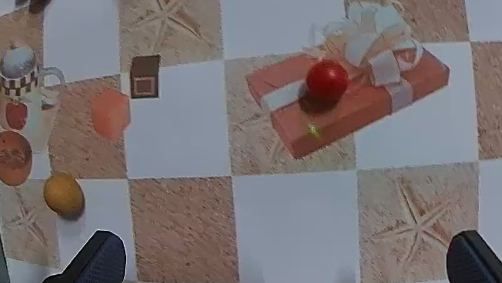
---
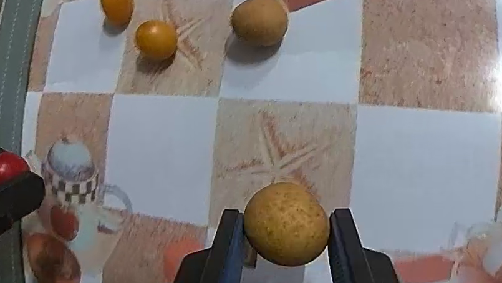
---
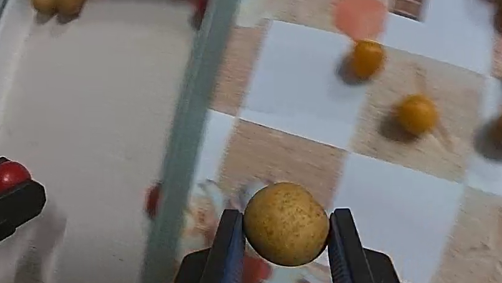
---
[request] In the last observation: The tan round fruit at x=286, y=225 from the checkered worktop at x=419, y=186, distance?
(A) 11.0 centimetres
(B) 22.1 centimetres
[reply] A
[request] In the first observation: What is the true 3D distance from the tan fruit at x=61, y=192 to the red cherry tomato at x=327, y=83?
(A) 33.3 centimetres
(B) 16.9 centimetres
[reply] B
